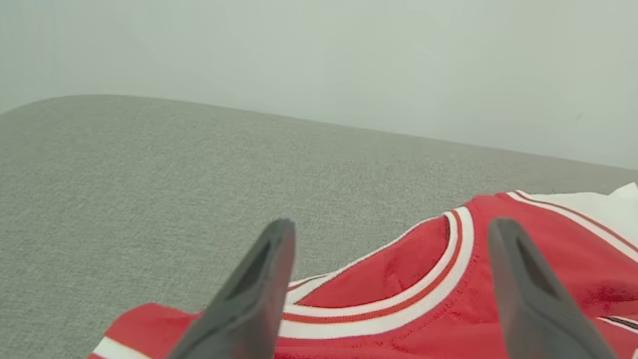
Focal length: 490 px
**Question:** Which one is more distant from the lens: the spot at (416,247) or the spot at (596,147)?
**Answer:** the spot at (596,147)

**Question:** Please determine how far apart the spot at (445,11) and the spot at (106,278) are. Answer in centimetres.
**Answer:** around 47.4 centimetres

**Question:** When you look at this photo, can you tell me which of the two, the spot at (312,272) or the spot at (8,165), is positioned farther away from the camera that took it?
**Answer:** the spot at (8,165)

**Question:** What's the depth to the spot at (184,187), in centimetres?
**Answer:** around 34.7 centimetres

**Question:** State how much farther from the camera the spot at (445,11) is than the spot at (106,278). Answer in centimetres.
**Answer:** around 30.5 centimetres

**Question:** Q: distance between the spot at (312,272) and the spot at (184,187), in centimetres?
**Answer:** around 12.6 centimetres

